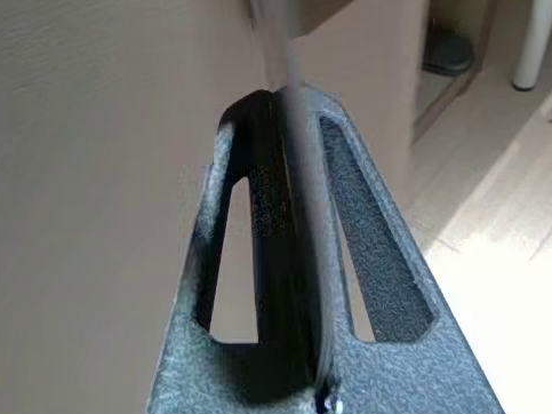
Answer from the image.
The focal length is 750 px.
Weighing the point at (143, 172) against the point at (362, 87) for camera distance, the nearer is the point at (143, 172).
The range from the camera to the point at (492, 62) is 137.6 centimeters.
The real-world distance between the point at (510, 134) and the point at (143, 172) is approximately 113.9 centimeters.
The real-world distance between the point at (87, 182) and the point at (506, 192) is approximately 109.0 centimeters.
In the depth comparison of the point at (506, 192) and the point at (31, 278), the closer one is the point at (31, 278).
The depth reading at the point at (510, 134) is 129.0 centimeters.
